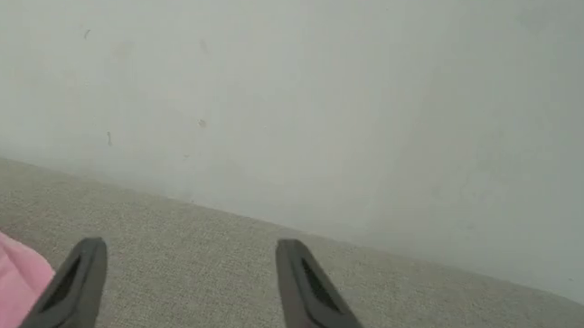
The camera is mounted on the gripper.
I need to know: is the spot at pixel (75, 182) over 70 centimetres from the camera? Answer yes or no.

no

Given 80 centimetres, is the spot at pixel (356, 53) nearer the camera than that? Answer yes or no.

yes

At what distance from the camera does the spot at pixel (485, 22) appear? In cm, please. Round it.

45 centimetres

